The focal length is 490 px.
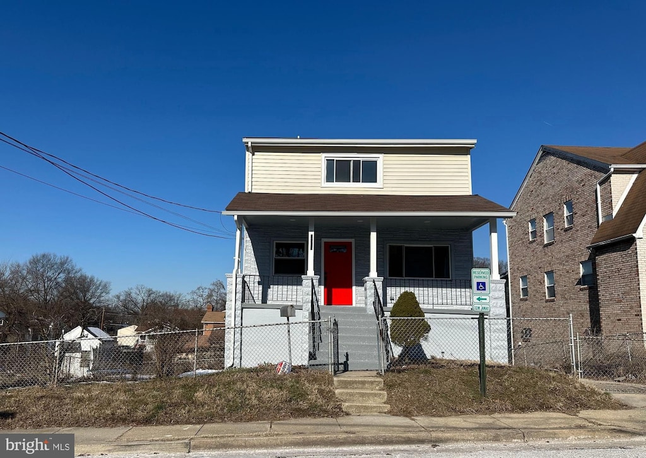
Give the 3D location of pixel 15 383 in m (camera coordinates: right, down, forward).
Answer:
(-6.58, 3.31, 10.58)

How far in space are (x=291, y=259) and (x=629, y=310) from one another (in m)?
10.2

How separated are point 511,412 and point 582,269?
39.3 feet

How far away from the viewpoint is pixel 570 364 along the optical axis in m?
12.8

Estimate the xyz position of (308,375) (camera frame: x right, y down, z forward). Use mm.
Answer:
(-284, 2814, 9492)

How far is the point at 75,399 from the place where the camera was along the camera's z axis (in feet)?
28.1

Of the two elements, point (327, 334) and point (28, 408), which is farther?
point (327, 334)

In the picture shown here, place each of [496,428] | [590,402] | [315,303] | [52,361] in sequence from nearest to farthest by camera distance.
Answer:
[496,428]
[590,402]
[52,361]
[315,303]

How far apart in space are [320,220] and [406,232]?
2889mm

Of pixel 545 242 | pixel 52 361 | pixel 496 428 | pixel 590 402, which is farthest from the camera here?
pixel 545 242

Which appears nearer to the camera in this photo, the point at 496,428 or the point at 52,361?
the point at 496,428

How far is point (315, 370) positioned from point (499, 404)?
11.9ft

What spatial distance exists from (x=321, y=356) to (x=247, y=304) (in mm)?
3037

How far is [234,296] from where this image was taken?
43.2ft

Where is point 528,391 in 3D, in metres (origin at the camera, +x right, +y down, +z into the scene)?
(3.65, 2.89, 8.79)

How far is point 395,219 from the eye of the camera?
14570 millimetres

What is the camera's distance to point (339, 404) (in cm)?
827

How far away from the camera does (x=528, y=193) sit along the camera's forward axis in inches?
891

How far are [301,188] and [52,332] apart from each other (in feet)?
34.0

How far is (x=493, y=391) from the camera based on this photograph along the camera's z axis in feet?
28.8

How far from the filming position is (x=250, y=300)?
46.5ft

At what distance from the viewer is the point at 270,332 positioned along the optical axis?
43.4 ft

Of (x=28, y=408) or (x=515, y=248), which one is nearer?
(x=28, y=408)
